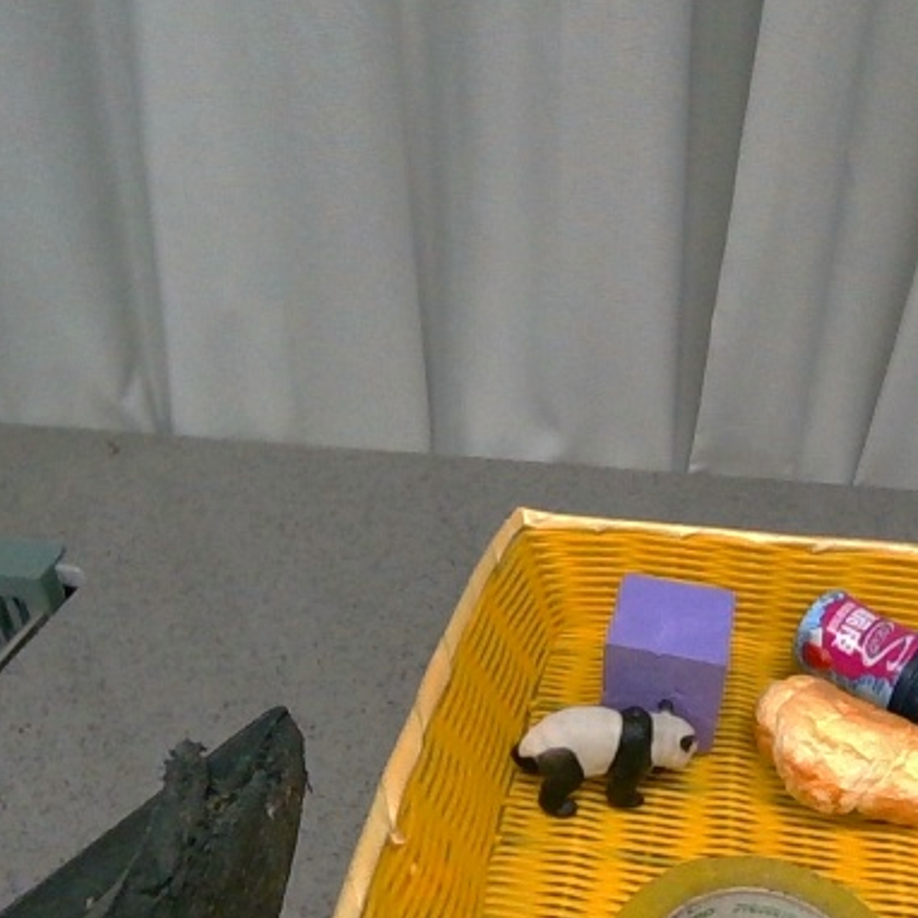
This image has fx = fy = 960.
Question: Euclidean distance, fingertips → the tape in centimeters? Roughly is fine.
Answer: 29 cm.

